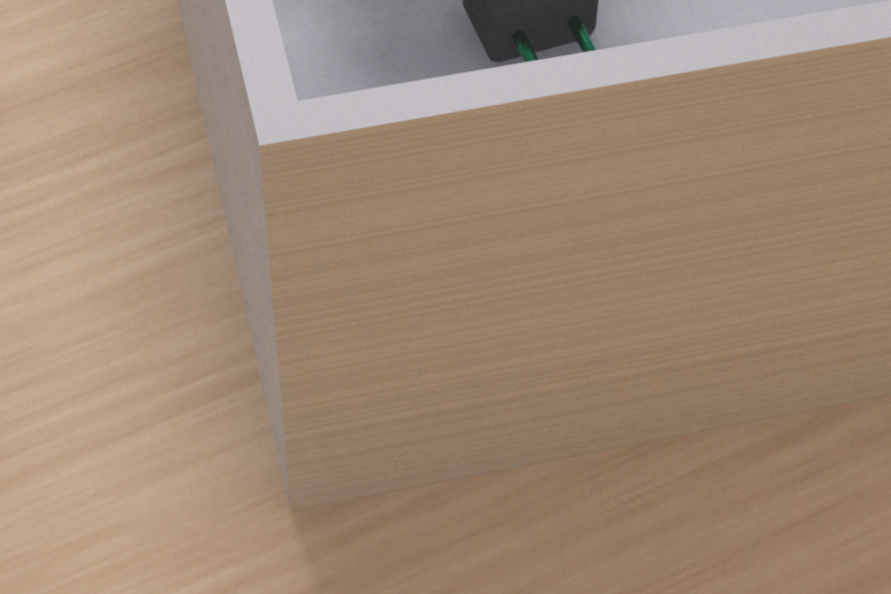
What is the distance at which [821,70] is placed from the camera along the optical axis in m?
0.55

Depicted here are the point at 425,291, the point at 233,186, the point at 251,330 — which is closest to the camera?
the point at 425,291

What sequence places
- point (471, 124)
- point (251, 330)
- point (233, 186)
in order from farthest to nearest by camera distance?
point (251, 330) → point (233, 186) → point (471, 124)

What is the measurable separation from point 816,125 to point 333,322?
5.14 inches

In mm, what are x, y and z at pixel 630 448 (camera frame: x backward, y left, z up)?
(-676, -54, -44)

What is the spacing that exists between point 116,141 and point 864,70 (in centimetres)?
27.7

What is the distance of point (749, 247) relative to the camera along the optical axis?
0.60 meters

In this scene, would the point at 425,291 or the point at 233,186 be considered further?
the point at 233,186

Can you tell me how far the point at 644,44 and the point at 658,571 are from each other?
0.18 metres

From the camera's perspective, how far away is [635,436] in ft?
2.21

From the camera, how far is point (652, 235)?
589 millimetres

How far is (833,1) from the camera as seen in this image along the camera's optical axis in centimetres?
77.1

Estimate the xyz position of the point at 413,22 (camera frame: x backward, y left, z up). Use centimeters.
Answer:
(-76.3, 1.1, 9.1)

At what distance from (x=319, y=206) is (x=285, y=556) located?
0.14 meters

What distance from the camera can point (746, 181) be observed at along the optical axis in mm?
578

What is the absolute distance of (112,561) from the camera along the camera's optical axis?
25.70 inches

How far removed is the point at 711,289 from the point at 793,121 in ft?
0.23

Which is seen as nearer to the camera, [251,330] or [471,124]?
[471,124]

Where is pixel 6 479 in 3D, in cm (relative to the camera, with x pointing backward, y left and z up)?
(-66.7, 12.7, -5.3)

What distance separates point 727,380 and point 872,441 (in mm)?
53

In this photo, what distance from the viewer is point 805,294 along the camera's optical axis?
2.065 feet

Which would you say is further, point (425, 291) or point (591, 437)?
point (591, 437)

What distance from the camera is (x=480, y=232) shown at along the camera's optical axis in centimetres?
57.0
